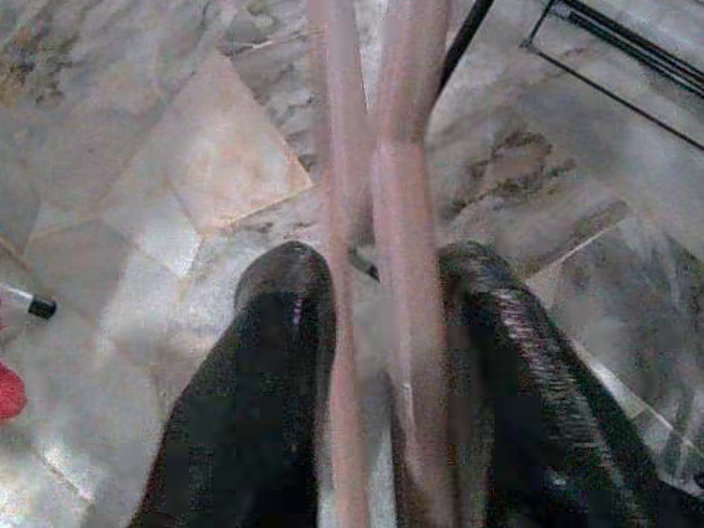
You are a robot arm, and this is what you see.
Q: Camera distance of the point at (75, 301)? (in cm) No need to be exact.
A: 75 cm
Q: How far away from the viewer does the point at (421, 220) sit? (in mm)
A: 90 mm
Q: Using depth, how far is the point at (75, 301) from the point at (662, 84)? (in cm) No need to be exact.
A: 104 cm
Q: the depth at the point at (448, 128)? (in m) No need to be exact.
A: 0.96 m
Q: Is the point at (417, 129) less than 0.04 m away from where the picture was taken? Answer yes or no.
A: no
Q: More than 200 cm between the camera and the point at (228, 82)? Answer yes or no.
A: no
